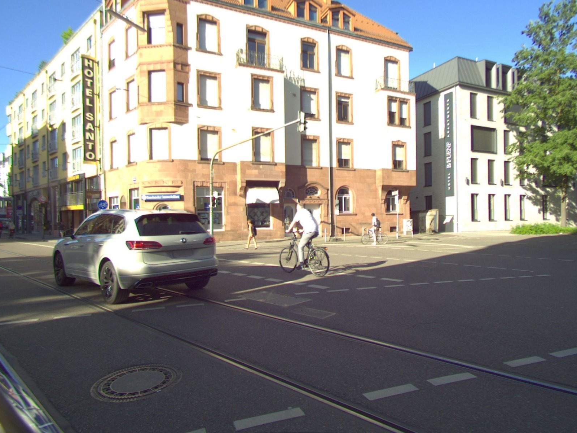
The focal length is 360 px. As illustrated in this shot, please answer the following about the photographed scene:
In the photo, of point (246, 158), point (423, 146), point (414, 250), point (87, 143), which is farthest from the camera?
point (423, 146)

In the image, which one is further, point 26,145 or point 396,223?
point 26,145

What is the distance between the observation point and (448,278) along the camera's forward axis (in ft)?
30.0

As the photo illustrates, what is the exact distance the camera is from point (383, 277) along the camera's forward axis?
30.5 feet

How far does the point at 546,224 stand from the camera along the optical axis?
37.4m

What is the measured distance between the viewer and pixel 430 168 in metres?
35.9

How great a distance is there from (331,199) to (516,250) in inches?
511

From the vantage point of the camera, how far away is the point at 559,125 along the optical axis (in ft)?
107

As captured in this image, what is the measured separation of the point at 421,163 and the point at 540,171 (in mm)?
11022

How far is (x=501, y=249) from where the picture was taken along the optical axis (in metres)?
18.2

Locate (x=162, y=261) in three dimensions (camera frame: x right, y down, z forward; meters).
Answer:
(-1.84, 0.64, 5.36)

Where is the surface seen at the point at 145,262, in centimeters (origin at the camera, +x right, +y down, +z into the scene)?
(-212, 66, 544)

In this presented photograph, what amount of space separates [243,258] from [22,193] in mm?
51701

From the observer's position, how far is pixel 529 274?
9.92 m

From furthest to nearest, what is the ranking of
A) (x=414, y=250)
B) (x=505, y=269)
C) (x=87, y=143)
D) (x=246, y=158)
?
(x=87, y=143) > (x=246, y=158) > (x=414, y=250) > (x=505, y=269)

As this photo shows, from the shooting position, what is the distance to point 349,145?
92.5 ft

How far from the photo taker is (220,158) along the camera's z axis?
79.1 feet

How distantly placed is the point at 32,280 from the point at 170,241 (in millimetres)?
6788

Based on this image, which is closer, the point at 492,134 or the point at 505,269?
the point at 505,269

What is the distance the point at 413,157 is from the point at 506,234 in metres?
12.6

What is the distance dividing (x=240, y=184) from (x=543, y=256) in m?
17.0

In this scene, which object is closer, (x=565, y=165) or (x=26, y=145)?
(x=565, y=165)

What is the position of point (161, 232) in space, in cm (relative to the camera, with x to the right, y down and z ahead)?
(-195, 23, 563)
